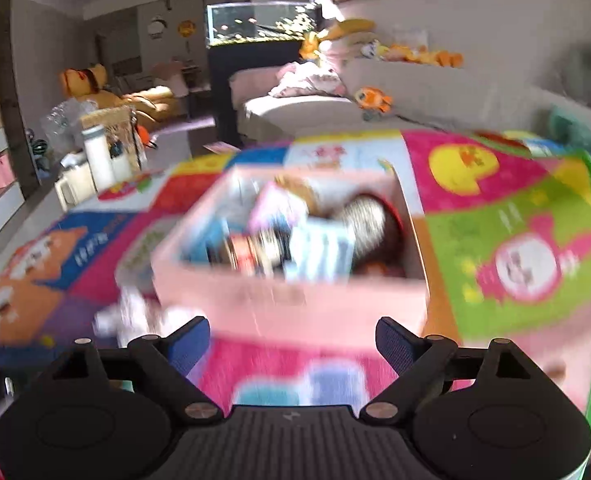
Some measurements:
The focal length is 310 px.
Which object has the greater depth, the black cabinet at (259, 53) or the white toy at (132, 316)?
The black cabinet.
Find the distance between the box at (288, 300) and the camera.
The depth is 7.9 inches.
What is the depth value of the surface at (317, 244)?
9.4 inches from the camera.
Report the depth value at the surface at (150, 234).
Looks like 14.6 inches.
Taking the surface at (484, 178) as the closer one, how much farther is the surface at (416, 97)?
Estimated 33.5 inches.
